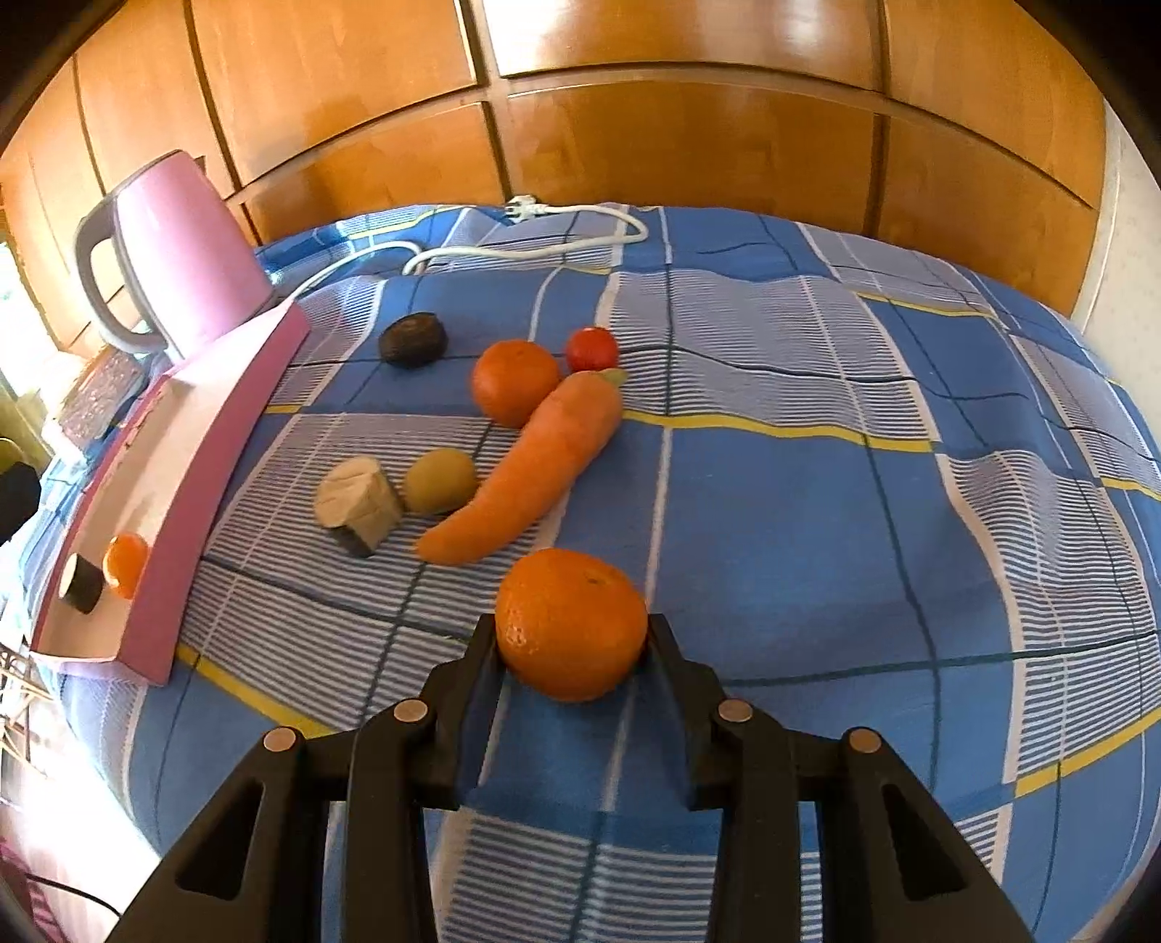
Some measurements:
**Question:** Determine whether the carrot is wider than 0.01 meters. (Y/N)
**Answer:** Y.

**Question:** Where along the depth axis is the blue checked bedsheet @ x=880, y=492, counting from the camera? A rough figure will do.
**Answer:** In camera coordinates, the blue checked bedsheet has a depth of 0.15 meters.

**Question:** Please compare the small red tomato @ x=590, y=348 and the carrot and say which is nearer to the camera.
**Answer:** Of the small red tomato @ x=590, y=348 and the carrot, the one in front from the camera's view is the carrot.

